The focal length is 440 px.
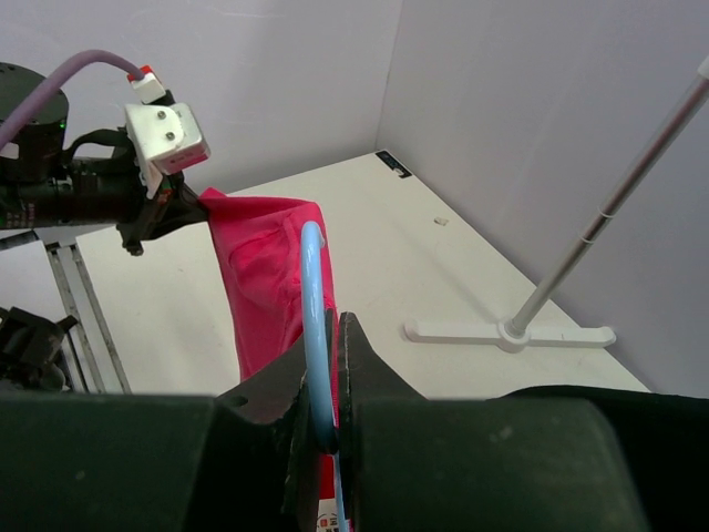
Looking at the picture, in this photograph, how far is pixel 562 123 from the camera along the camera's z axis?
0.697m

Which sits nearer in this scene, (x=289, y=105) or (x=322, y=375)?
(x=322, y=375)

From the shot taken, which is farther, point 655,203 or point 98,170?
point 655,203

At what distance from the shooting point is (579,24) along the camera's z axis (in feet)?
2.047

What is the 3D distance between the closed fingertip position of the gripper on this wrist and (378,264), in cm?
67.4

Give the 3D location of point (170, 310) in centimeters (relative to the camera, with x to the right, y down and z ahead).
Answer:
(-29.6, 6.1, 69.2)

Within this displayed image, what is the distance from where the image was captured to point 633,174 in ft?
1.526

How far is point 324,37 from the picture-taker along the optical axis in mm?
809

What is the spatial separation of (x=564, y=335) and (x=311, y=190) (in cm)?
57.1

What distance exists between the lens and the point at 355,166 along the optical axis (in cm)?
101.6

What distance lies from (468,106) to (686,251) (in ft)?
1.458

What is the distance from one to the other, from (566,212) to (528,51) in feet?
0.894

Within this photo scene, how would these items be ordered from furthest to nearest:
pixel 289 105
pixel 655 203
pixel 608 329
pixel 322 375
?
pixel 289 105
pixel 608 329
pixel 655 203
pixel 322 375

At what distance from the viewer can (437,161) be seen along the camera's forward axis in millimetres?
956

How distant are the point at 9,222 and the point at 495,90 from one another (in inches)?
29.14

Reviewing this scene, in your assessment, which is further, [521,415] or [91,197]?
[91,197]

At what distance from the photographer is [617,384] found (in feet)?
2.337

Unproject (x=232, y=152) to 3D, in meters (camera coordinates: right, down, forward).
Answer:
(-0.247, -0.242, 0.872)

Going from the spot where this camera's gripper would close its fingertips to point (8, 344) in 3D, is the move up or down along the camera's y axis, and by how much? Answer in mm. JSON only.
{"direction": "down", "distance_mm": 63}

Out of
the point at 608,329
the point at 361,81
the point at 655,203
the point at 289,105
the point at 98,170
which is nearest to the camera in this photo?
the point at 98,170

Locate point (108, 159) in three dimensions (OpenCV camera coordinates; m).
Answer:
(-0.200, -0.092, 0.348)

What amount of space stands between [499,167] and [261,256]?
66.5cm

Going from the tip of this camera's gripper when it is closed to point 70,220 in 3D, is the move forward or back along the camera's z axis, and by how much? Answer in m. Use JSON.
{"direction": "forward", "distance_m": 0.196}

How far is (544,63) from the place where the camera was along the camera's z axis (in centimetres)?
68.5

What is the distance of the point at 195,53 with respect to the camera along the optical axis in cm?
69.9

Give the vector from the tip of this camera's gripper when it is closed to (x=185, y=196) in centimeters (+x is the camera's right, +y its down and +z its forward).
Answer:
(-15.8, -9.0, 27.1)

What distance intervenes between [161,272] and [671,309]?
0.825 metres
